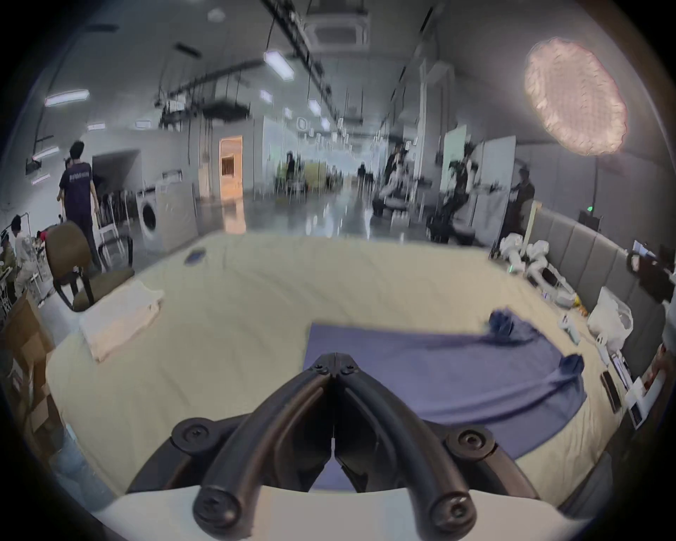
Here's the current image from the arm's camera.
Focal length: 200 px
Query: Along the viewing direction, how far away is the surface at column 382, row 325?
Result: About 423 mm.
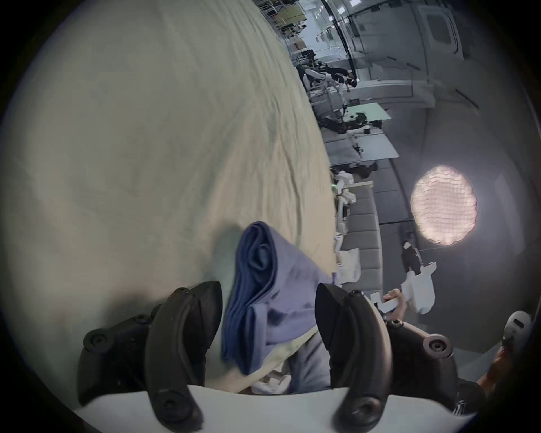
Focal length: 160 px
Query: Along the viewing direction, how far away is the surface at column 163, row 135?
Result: About 73 mm.
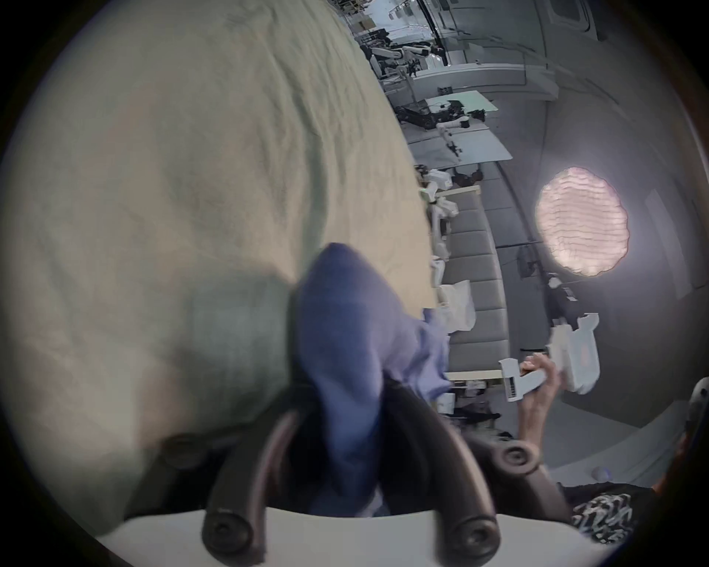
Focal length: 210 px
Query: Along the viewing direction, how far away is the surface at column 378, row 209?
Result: About 240 mm.
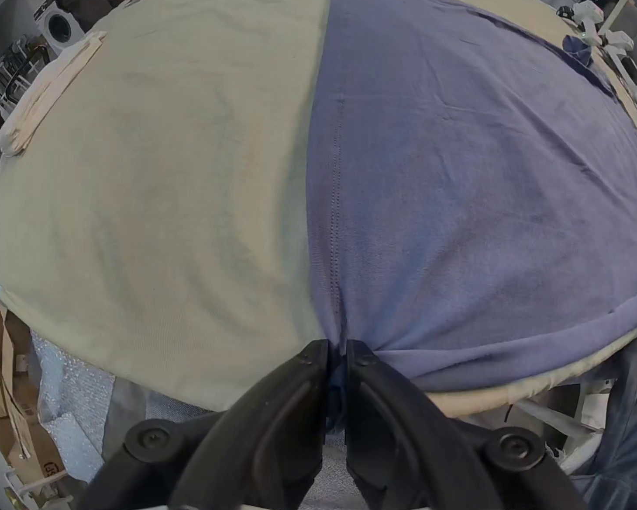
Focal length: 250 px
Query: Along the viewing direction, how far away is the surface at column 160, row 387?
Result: About 118 mm.
